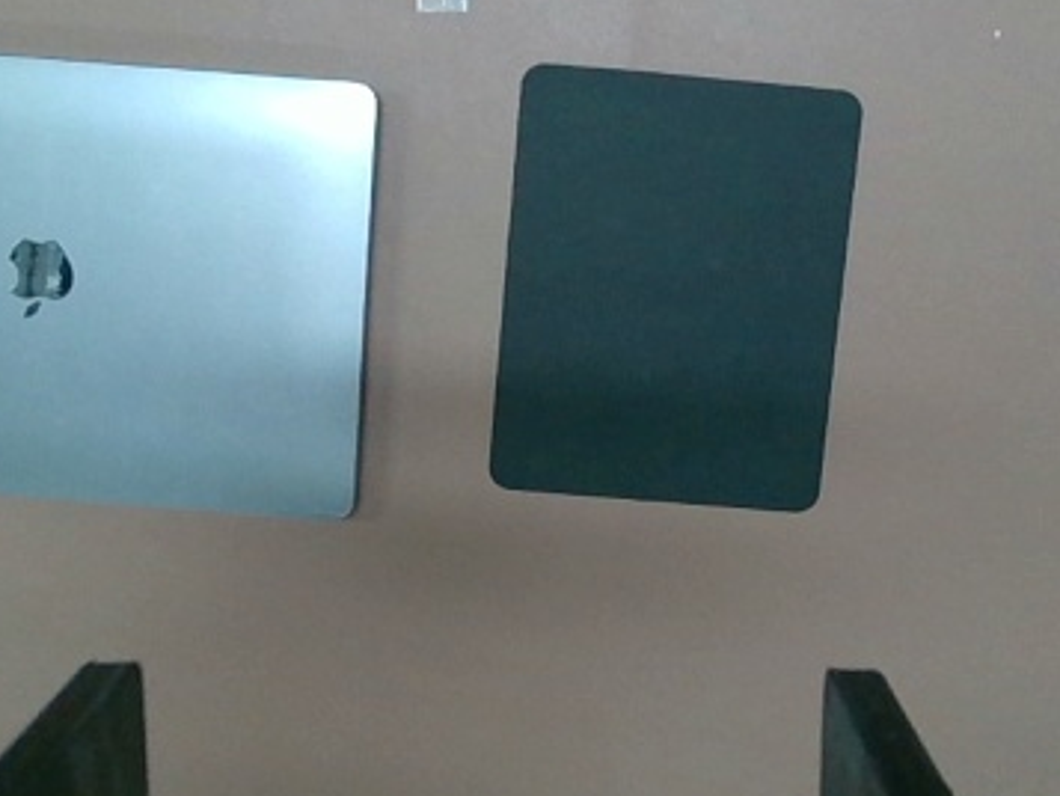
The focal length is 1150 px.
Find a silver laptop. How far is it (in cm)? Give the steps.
Location: (19, 274)
Endpoints: (27, 493), (59, 64)
Size in pixels = √((59 - 27)² + (493 - 64)²) = 430 px
True size ≈ 20.7 cm
Distance = focal length × true size / size in pixels = 1150 × 20.7 / 430 = 55.4 cm
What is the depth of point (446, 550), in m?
0.570
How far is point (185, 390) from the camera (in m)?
0.550
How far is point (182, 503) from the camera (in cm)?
55.7
